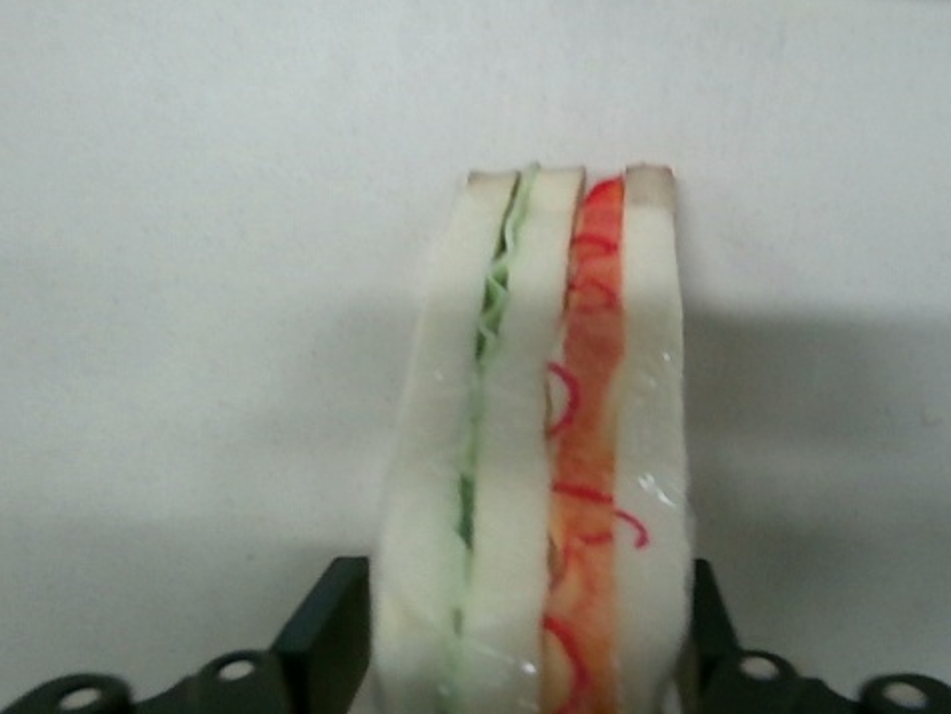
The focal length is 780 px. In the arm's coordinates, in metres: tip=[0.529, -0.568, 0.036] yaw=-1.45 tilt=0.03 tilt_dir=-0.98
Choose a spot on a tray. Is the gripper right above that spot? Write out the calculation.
Tray: pixel (223, 89)
Spot straight below the gripper: (525, 588)
Offset right in the image ~ -0.065 m
Offset up in the image ~ 0.107 m
Image right, in the arm's axes = (cos(yaw), sin(yaw)) = (cos(-1.45), sin(-1.45)) = (0.121, -0.993)
Image up, in the arm's axes = (-sin(yaw), cos(yaw)) = (0.993, 0.121)
Move = offset right * image right + offset up * image up = -0.065 * (0.121, -0.993) + 0.107 * (0.993, 0.121) = (0.098, 0.077) m
New position = tip + move = (0.529, -0.568) + (0.098, 0.077) = (0.627, -0.491) m
Distance to move = sqrt(0.098**2 + 0.077**2) = 0.125 m
Lined up (within 0.02 m)? 0.125 >= 0.02, so no
